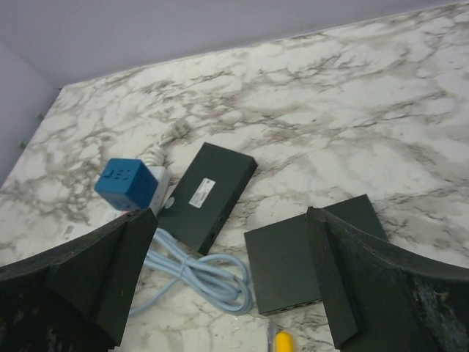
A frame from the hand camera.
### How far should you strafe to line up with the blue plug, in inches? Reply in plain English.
About 5.8 inches left.

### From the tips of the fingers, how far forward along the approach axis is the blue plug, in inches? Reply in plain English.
6.7 inches ahead.

